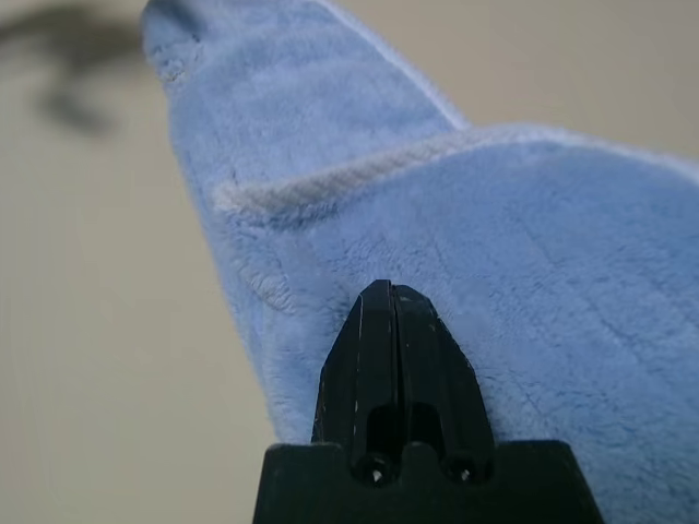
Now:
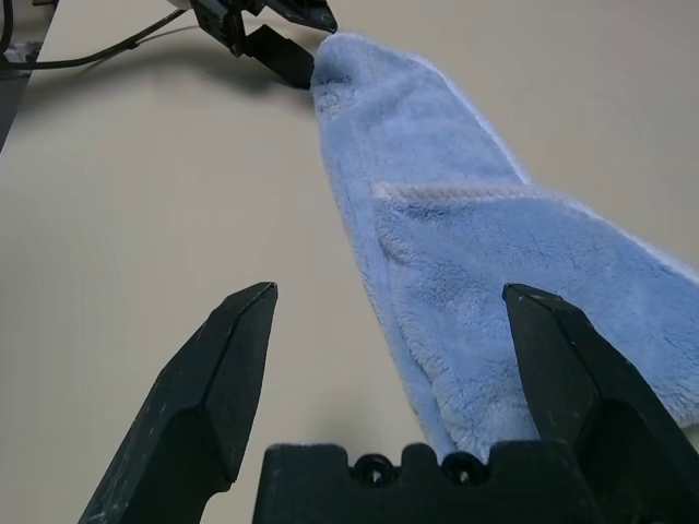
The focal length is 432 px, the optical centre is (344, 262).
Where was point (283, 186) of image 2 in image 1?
[139, 195]
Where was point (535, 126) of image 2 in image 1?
[467, 48]
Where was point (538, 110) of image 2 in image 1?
[469, 28]
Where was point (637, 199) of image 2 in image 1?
[614, 119]
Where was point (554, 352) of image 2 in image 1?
on the gripper
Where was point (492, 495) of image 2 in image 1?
on the gripper
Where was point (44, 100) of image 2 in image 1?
out of view
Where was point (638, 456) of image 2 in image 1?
on the gripper
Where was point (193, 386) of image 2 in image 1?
on the gripper
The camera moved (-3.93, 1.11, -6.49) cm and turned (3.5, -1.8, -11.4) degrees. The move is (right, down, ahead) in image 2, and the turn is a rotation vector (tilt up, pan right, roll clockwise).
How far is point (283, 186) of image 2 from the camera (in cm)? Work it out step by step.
Same point in image 1: (139, 195)
Lens distortion: small
Without the rotation = (139, 195) rotated by (-3.5, 1.8, 11.4) degrees = (171, 186)
Shift in x = 171 - 283 = -112 px
Pixels from centre = 171 - 344 = -173 px
Depth = (focal length * move right - pixels from centre * move ahead) / shift = (432 * (-3.93) - (-173) * (-6.49)) / (-112) = (-1697.76 - 1122.77) / (-112) = -2820.53 / (-112) = 25.2 cm
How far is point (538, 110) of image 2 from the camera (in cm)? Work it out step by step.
Same point in image 1: (469, 28)
Lens distortion: small
Without the rotation = (469, 28) rotated by (-3.5, 1.8, 11.4) degrees = (521, 88)
Shift in y = 88 - 110 = -22 px
Pixels from centre = 88 - 262 = -174 px
Depth = (focal length * move down - pixels from centre * move ahead) / shift = (432 * 1.11 - (-174) * (-6.49)) / (-22) = (479.52 - 1129.26) / (-22) = -649.74 / (-22) = 29.5 cm
